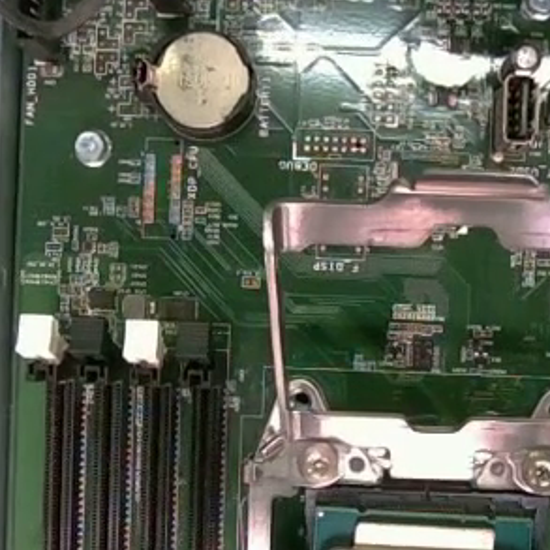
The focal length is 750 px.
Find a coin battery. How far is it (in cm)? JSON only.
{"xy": [203, 77], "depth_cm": 15.3}
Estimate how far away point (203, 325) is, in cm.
14.2
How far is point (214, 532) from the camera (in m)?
0.158
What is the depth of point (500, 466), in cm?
15.4
